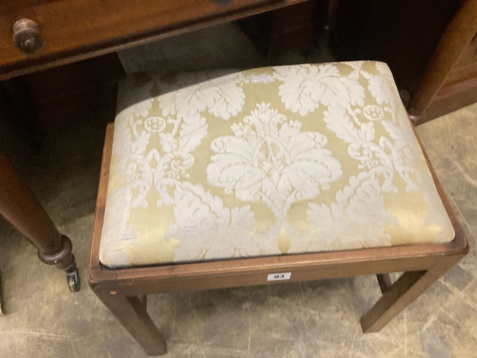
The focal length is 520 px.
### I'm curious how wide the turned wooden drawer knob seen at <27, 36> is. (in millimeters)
43 millimeters

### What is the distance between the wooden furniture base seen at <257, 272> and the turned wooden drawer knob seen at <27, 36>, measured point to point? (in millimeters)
427 millimeters

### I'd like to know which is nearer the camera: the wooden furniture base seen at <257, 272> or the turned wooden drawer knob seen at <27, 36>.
the turned wooden drawer knob

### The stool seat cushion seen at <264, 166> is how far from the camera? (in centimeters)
76.8 centimeters

